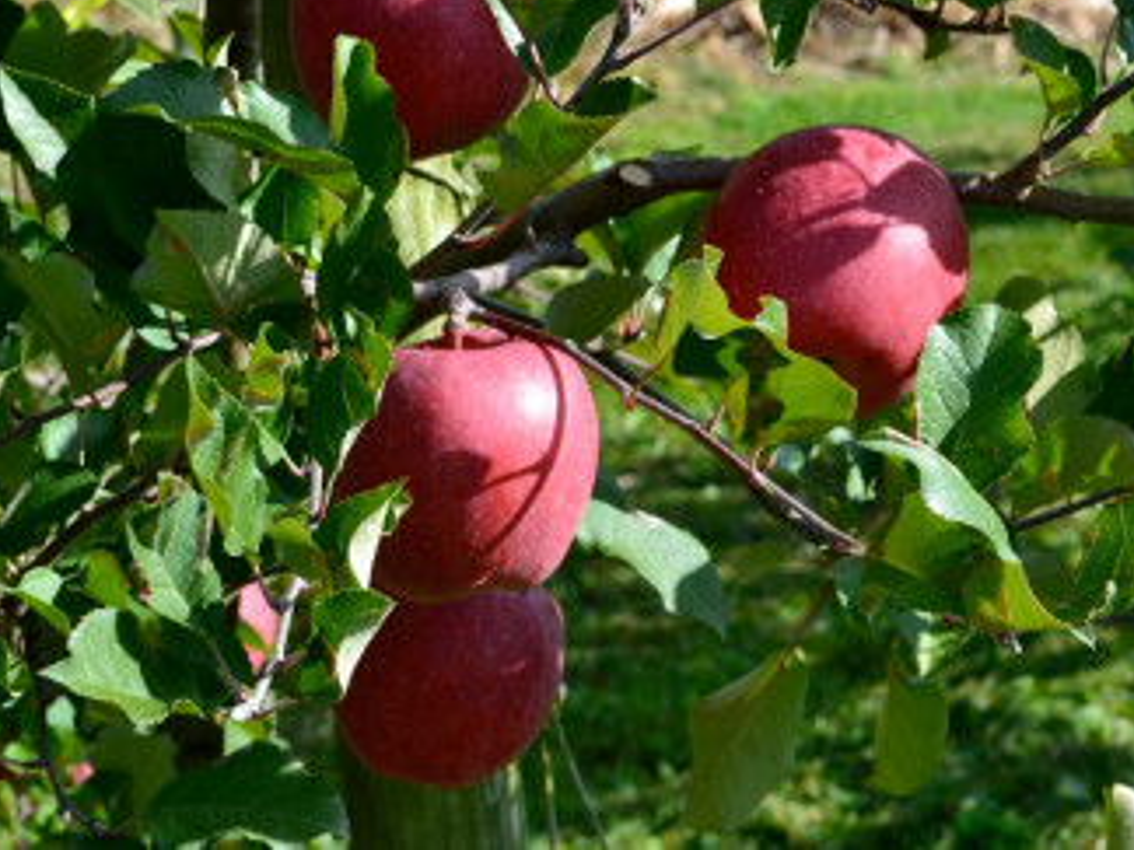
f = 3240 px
I'm about to grab the ripe red apple seen at x=845, y=250. How wide is it? No need to be exact. Reply in plain English. The ripe red apple seen at x=845, y=250 is roughly 0.08 m across.
The tree branch seen at x=684, y=425 from the thin twig seen at x=57, y=414, distance? No need to be exact. Reply in plain English. From the tree branch seen at x=684, y=425 to the thin twig seen at x=57, y=414 it is 0.20 m.
